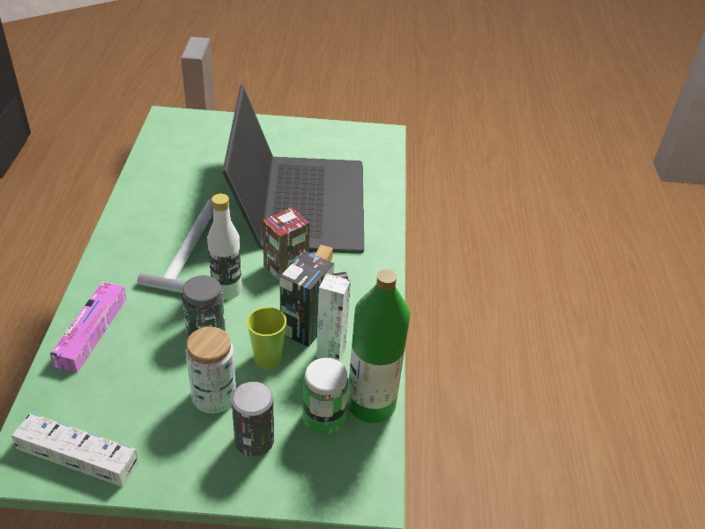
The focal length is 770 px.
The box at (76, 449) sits 1.22m from the camera.
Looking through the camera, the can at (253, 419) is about 1.20m away.
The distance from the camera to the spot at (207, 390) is 1.28m.
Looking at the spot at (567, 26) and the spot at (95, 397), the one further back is the spot at (567, 26).
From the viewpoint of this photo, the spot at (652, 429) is 2.35m away.
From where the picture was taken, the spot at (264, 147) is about 1.82m away.
